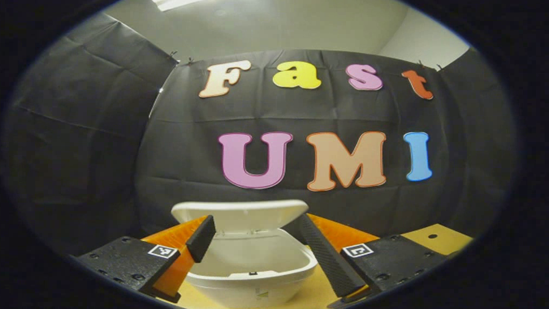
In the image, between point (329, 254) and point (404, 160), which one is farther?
point (404, 160)

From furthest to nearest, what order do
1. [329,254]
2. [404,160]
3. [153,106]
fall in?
[153,106]
[404,160]
[329,254]

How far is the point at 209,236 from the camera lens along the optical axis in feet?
0.399

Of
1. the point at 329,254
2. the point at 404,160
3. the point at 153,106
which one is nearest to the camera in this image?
the point at 329,254

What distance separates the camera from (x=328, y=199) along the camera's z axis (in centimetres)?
64.0

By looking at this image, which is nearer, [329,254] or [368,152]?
[329,254]

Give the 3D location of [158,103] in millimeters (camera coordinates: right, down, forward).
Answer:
(-649, -322, 761)

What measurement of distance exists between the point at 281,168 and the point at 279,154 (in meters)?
0.064

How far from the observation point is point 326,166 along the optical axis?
64.2 cm

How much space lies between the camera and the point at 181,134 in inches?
28.84

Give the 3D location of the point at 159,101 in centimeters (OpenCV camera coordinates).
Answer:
(-65.0, -33.9, 76.4)

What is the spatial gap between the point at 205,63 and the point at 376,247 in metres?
1.126

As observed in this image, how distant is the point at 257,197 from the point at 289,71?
2.288 ft

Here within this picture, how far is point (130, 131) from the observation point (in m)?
0.612

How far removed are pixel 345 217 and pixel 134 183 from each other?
102.4 cm

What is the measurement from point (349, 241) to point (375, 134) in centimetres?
65.0

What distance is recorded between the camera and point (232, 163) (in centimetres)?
70.2

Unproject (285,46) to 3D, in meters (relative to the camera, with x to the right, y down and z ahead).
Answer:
(0.116, -0.998, 1.126)

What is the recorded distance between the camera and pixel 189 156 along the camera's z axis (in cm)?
71.3

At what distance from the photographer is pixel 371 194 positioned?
0.601 metres

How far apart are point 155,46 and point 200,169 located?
3.032ft

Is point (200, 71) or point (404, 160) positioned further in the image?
point (200, 71)

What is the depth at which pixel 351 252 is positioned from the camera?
0.070 meters
